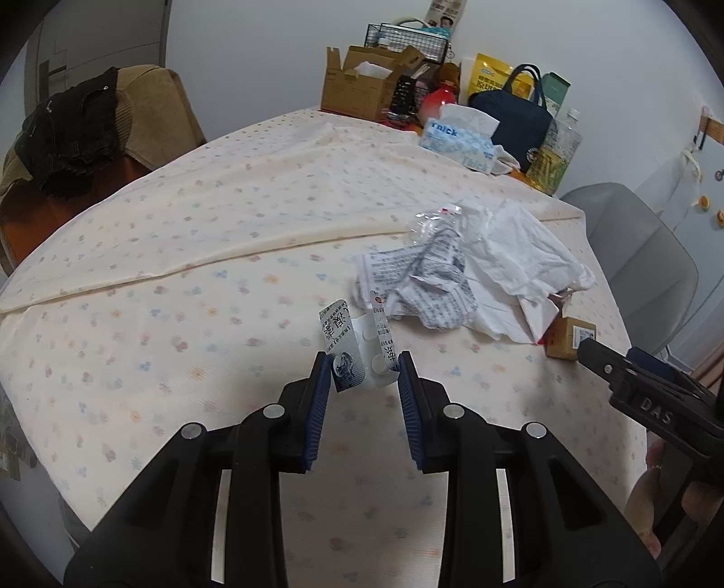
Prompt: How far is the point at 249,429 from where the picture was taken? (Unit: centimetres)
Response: roughly 6.6 cm

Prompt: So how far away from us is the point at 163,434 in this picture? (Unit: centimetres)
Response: roughly 10.5 cm

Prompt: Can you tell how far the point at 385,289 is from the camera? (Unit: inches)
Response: roughly 6.3 in

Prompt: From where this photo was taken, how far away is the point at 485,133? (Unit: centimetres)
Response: roughly 41.7 cm

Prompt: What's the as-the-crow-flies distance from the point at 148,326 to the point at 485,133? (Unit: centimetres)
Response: roughly 55.6 cm

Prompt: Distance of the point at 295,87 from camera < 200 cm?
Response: yes

